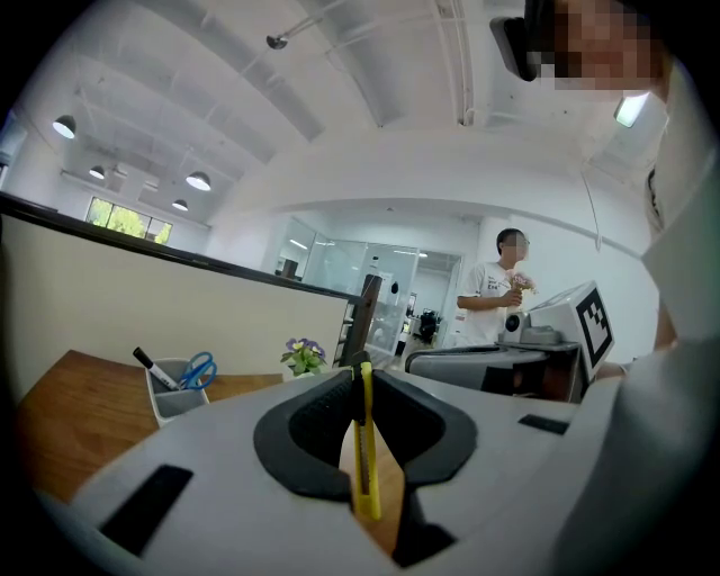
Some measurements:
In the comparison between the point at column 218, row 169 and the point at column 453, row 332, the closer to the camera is the point at column 453, row 332.
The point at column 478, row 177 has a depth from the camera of 1.32 metres.
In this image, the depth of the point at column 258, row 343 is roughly 0.56 metres.
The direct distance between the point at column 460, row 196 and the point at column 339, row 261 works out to 3.16 metres.
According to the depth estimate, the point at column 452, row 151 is 1.48 metres from the camera.
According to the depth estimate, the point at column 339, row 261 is 4.16 metres from the camera.
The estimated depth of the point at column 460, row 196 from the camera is 1.39 metres.
